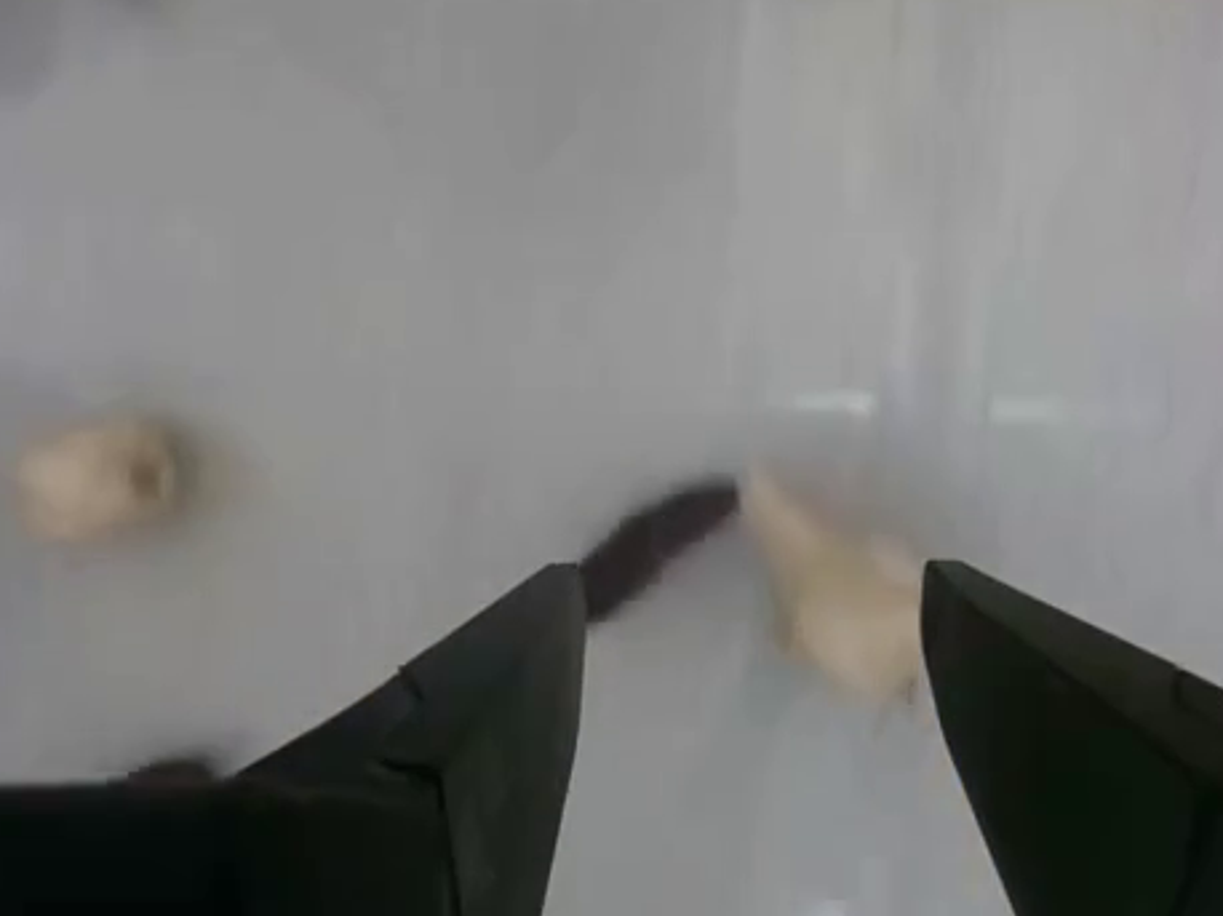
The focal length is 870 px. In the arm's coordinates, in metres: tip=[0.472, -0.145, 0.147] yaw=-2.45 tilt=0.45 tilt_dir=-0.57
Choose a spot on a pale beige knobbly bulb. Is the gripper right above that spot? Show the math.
Pale beige knobbly bulb: pixel (94, 476)
Spot straight below the gripper: (773, 544)
Error right in the picture ≈ -0.192 m
Error up in the picture ≈ 0.017 m
Picture right, in the arm's axes = (cos(yaw), sin(yaw)) = (cos(-2.45), sin(-2.45)) = (-0.770, -0.638)
Picture up, in the arm's axes = (-sin(yaw), cos(yaw)) = (0.638, -0.770)
Move = error right × picture right + error up × picture up = -0.192 × (-0.770, -0.638) + 0.017 × (0.638, -0.770) = (0.159, 0.109) m
New position = tip + move = (0.472, -0.145) + (0.159, 0.109) = (0.631, -0.036) m
Length of the move = √(0.159² + 0.109²) = 0.193 m
Lined up (within 0.02 m)? 0.193 ≥ 0.02, so no
